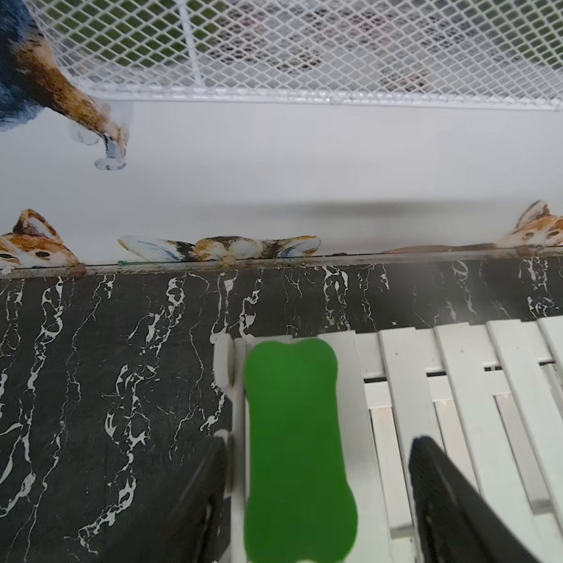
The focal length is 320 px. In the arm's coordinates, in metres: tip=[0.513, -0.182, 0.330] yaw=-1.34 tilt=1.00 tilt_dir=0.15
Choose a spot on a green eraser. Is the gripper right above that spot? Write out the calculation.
Green eraser: at (300, 511)
Going straight down, the gripper lands at: (314, 456)
Error right in the picture ≈ -0.005 m
Error up in the picture ≈ -0.015 m
Picture right, in the arm's axes = (cos(yaw), sin(yaw)) = (cos(-1.34), sin(-1.34)) = (0.229, -0.973)
Picture up, in the arm's axes = (-sin(yaw), cos(yaw)) = (0.973, 0.229)
Move = error right · picture right + error up · picture up = -0.005 · (0.229, -0.973) + (-0.015) · (0.973, 0.229) = (-0.016, 0.001) m
Goal = tip + move = (0.513, -0.182) + (-0.016, 0.001) = (0.497, -0.181) m
Distance to move = √((-0.016)² + 0.001²) = 0.016 m
Lined up (within 0.02 m)? 0.016 < 0.02, so yes
